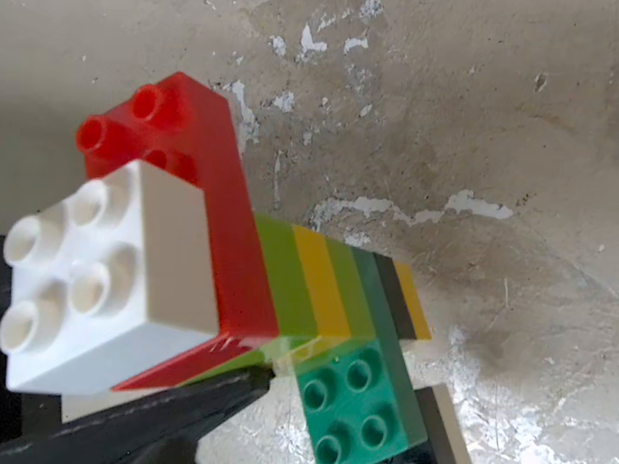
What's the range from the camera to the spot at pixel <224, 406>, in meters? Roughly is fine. about 0.17 m
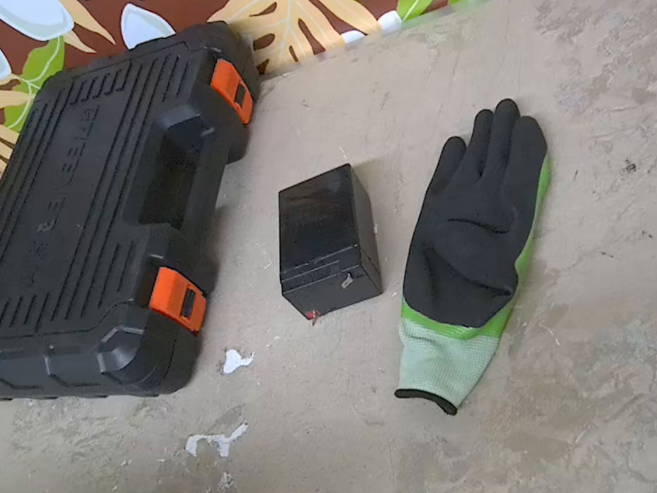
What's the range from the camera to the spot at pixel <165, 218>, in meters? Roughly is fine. about 0.51 m
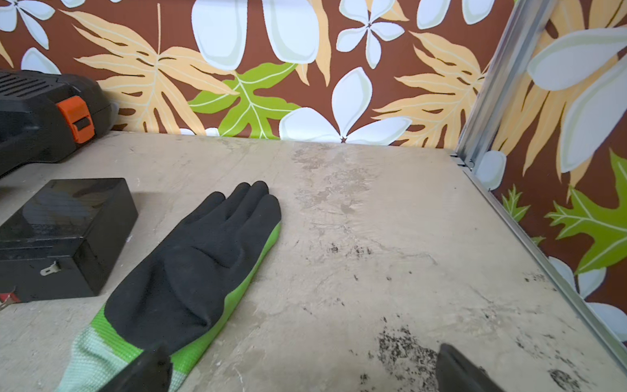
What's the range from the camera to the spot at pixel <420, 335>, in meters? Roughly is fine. about 0.22 m
